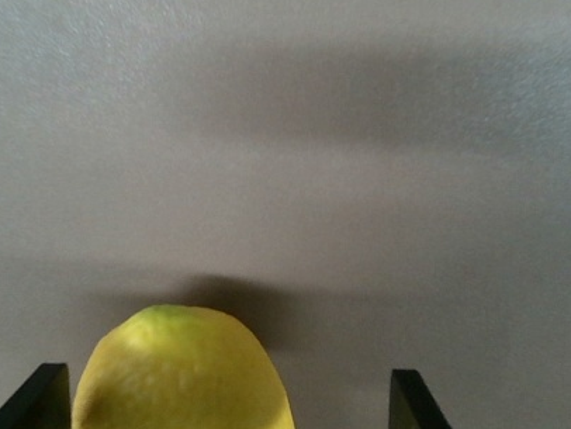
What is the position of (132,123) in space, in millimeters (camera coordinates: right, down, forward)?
(-50, -30, 174)

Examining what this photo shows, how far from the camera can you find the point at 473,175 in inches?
7.17

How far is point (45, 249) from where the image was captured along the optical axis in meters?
0.185

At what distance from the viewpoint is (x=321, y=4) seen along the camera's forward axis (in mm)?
167

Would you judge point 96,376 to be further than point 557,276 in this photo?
No

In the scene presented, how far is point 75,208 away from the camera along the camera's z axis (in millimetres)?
181

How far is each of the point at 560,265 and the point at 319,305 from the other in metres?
0.084

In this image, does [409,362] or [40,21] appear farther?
[409,362]

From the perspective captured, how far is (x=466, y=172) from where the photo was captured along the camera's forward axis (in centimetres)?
18.2

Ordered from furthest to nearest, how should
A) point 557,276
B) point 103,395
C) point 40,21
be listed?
1. point 557,276
2. point 40,21
3. point 103,395

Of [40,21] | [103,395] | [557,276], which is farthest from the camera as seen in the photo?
[557,276]

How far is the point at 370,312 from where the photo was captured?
194mm

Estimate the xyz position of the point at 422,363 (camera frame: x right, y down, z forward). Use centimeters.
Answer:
(4.9, 5.3, 20.0)

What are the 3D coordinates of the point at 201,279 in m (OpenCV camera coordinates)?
(-0.029, 0.022, 0.189)

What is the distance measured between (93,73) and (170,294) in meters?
0.079

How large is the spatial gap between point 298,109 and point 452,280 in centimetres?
8.0

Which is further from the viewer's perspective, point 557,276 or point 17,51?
point 557,276

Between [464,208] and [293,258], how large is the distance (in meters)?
0.060

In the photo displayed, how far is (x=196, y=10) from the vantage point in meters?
0.166

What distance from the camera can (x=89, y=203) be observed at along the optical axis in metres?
0.181

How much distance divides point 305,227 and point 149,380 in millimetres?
71

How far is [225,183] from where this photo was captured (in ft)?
0.592

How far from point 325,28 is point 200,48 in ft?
0.131
